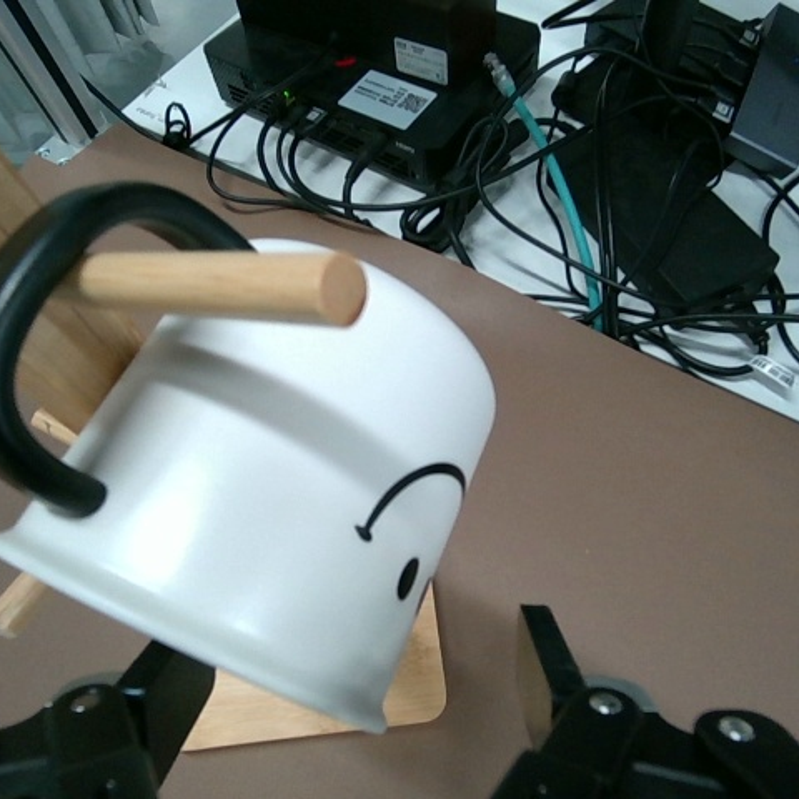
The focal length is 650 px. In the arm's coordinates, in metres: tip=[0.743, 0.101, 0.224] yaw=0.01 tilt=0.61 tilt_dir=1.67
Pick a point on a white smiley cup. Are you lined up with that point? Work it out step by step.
White smiley cup: at (285, 501)
Where the gripper would land if lowered straight down: (364, 650)
Error right in the picture ≈ -0.008 m
Error up in the picture ≈ 0.017 m
Picture right, in the arm's axes = (cos(yaw), sin(yaw)) = (cos(0.01), sin(0.01)) = (1.000, 0.010)
Picture up, in the arm's axes = (-sin(yaw), cos(yaw)) = (-0.010, 1.000)
Move = error right * picture right + error up * picture up = -0.008 * (1.000, 0.010) + 0.017 * (-0.010, 1.000) = (-0.008, 0.017) m
Goal = tip + move = (0.743, 0.101) + (-0.008, 0.017) = (0.735, 0.118) m
Length of the move = sqrt((-0.008)^2 + 0.017^2) = 0.019 m
Lined up (within 0.02 m)? 0.019 < 0.02, so yes
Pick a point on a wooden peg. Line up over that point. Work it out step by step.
Wooden peg: at (225, 283)
Where the gripper would land if lowered straight down: (364, 650)
Error right in the picture ≈ -0.007 m
Error up in the picture ≈ 0.032 m
Picture right, in the arm's axes = (cos(yaw), sin(yaw)) = (cos(0.01), sin(0.01)) = (1.000, 0.010)
Picture up, in the arm's axes = (-sin(yaw), cos(yaw)) = (-0.010, 1.000)
Move = error right * picture right + error up * picture up = -0.007 * (1.000, 0.010) + 0.032 * (-0.010, 1.000) = (-0.007, 0.032) m
Goal = tip + move = (0.743, 0.101) + (-0.007, 0.032) = (0.736, 0.133) m
Length of the move = sqrt((-0.007)^2 + 0.032^2) = 0.033 m
Lined up before the move (within 0.02 m)? 0.033 >= 0.02, so no
